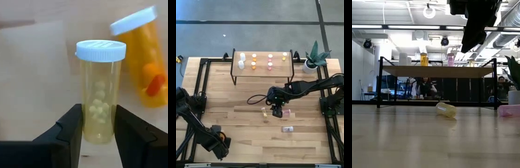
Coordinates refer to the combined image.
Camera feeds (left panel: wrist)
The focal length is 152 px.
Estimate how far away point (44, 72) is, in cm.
14.7
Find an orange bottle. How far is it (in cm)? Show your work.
Location: (148, 63)
Opposite edges: (132, 14), (149, 107)
Size in pixels = √((149 - 132)² + (107 - 14)²) = 95 px
Real size ≈ 6.7 cm
Depth = focal length × real size / size in pixels = 152 × 6.7 / 95 = 10.7 cm
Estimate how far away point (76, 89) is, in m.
0.147
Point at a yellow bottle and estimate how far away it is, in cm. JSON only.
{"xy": [98, 91], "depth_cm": 8.8}
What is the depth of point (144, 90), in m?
0.110
